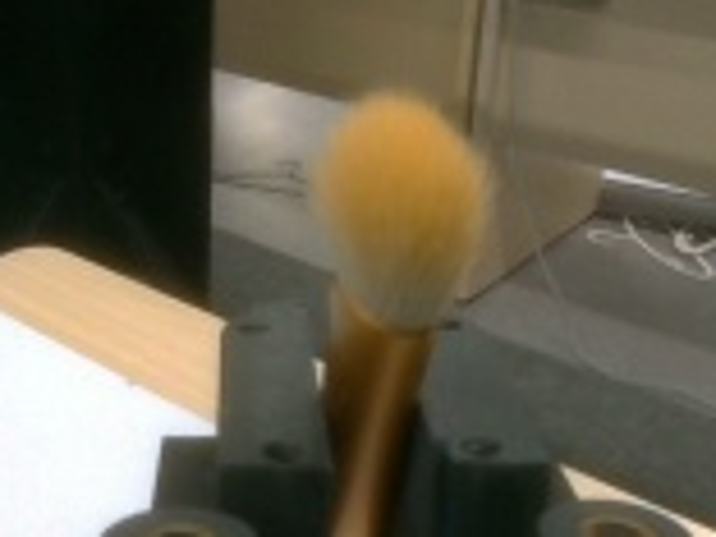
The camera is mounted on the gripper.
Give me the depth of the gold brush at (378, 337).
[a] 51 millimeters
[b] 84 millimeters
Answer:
[b]
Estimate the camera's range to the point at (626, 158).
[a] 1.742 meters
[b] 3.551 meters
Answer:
[a]
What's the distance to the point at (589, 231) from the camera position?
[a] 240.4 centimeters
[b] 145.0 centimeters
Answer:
[a]
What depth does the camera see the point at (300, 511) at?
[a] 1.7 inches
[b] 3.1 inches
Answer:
[b]
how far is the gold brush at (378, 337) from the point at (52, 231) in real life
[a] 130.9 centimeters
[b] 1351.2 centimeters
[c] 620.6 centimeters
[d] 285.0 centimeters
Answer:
[a]
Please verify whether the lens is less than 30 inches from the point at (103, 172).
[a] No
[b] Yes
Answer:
[a]
